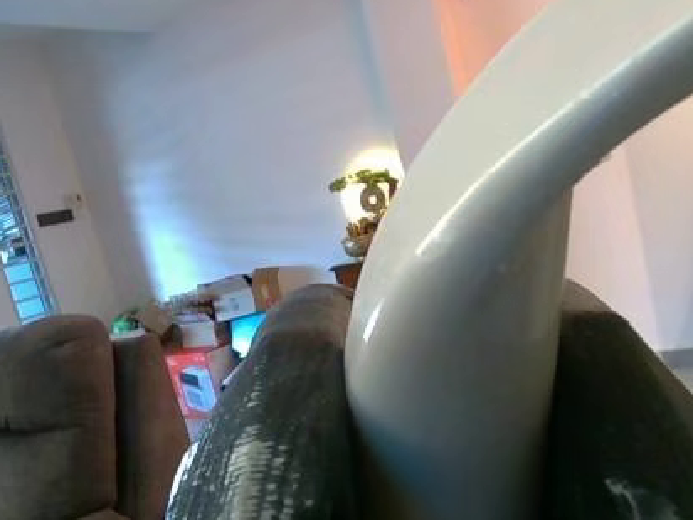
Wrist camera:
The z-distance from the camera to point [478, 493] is 6 cm.
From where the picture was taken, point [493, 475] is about 6 cm away.
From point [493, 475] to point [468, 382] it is 1 cm.
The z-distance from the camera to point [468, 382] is 6 cm.
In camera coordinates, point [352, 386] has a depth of 7 cm.
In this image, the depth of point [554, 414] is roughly 7 cm.
